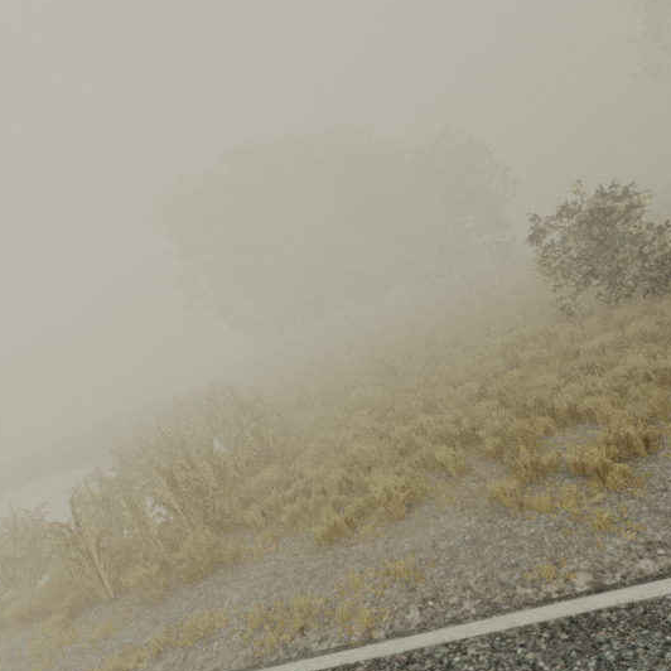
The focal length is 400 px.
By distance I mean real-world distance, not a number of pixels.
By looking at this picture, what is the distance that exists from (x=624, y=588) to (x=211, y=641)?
188 inches

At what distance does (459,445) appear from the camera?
26.3 feet

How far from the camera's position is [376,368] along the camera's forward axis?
1486 cm

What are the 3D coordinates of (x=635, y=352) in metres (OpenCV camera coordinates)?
(6.12, 0.34, 8.26)

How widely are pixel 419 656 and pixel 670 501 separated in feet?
10.8

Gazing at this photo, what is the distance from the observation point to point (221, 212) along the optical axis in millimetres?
32754

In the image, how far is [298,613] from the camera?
4735 mm

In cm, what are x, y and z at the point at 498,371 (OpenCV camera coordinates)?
(429, 94, 1060)

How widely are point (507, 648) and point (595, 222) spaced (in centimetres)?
1109

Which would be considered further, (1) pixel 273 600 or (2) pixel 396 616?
(1) pixel 273 600

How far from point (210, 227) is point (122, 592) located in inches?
1354

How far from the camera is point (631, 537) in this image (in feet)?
13.9

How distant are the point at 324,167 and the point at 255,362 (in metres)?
18.3

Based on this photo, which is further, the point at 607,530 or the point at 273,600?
the point at 273,600

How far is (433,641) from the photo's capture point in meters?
3.76

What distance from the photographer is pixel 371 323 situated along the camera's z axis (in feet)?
102

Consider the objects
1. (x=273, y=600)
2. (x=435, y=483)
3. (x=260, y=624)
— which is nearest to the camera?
(x=260, y=624)

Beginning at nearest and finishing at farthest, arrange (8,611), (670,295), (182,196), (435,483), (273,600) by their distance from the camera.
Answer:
1. (273,600)
2. (435,483)
3. (8,611)
4. (670,295)
5. (182,196)

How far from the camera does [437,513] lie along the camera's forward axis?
231 inches

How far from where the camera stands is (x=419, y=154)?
1269 inches

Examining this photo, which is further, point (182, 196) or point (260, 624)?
point (182, 196)

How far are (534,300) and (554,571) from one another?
1450 centimetres
